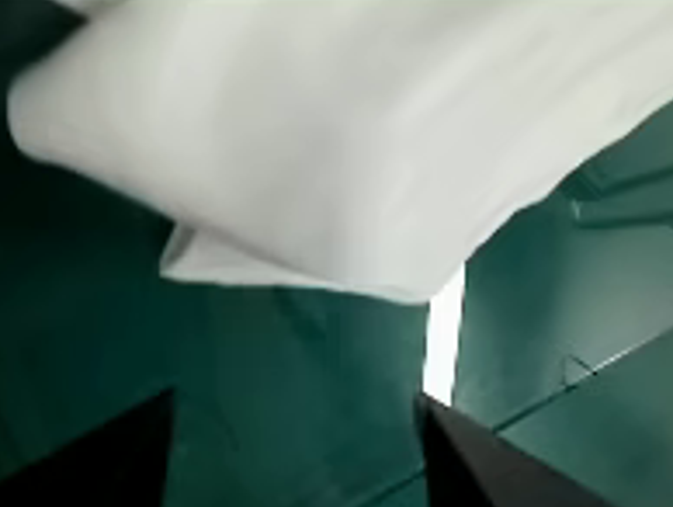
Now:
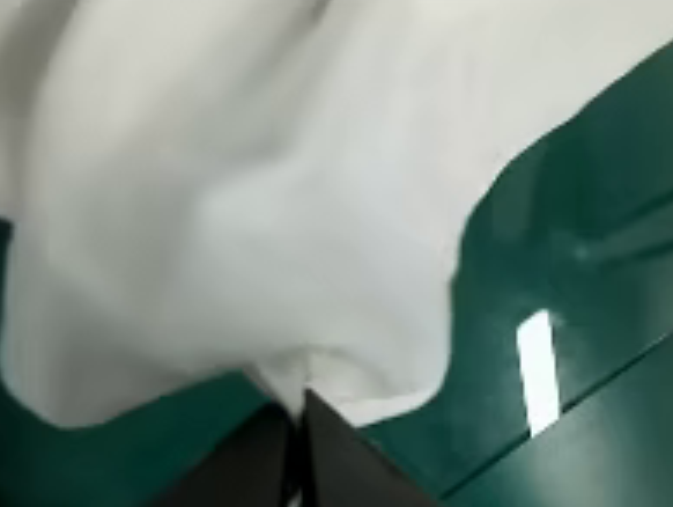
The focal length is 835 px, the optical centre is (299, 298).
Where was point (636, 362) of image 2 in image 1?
out of view
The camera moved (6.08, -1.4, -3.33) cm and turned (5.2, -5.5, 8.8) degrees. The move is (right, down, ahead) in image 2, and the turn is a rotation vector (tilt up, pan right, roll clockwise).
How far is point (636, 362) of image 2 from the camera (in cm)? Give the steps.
Same point in image 1: out of view, so can't triangulate
Estimated depth ≈ 42.4 cm
